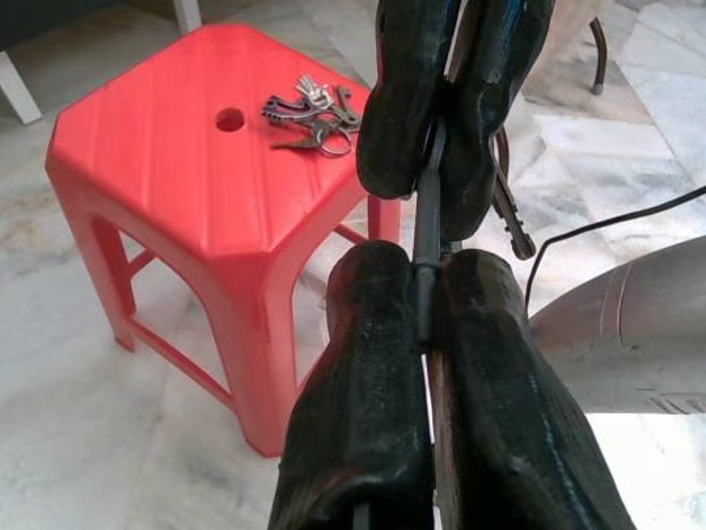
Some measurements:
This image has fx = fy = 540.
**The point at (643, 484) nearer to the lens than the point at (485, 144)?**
no

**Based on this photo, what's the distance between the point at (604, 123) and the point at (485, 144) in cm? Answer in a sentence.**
The distance separating the point at (604, 123) and the point at (485, 144) is roughly 129.5 centimeters.

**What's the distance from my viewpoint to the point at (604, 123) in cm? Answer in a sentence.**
From the lens, the point at (604, 123) is about 123.1 centimeters away.

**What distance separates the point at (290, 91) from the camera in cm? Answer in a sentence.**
From the lens, the point at (290, 91) is about 54.4 centimeters away.

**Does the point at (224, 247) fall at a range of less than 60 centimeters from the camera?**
yes

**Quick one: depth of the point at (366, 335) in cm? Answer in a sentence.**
From the lens, the point at (366, 335) is about 7.2 centimeters away.

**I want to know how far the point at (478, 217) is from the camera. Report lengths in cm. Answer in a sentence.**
The distance from the camera to the point at (478, 217) is 11.9 centimeters.

